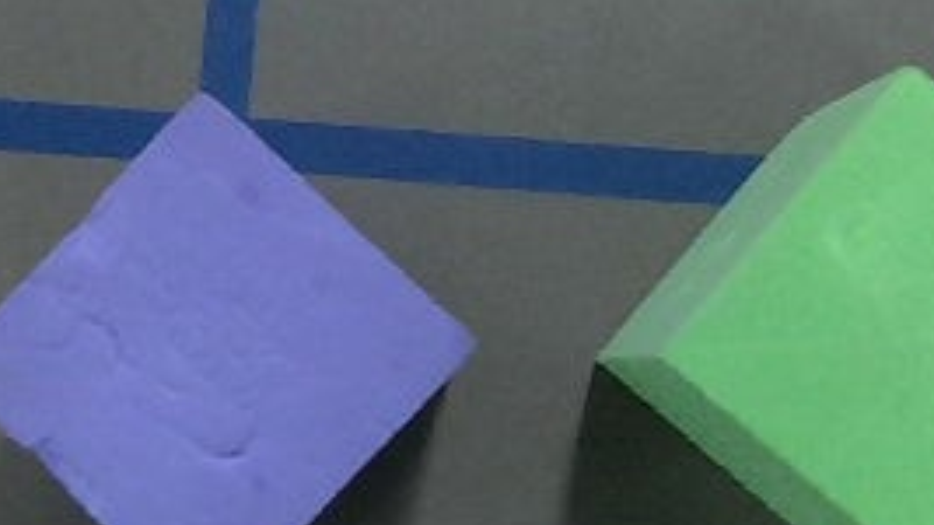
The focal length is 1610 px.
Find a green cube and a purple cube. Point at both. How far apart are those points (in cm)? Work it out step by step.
Green cube: at (907, 334), depth ~ 24.1 cm
Purple cube: at (215, 351), depth ~ 24.9 cm
Gap in the image plane ~ 10.4 cm
Depth gap = 24.9 - 24.1 = 0.8 cm
Total distance = sqrt(gap in the image plane**2 + depth gap**2) = sqrt(10.4**2 + 0.8**2) = 10.4 cm
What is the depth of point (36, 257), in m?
0.311
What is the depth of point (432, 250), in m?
0.306
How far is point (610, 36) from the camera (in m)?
0.309
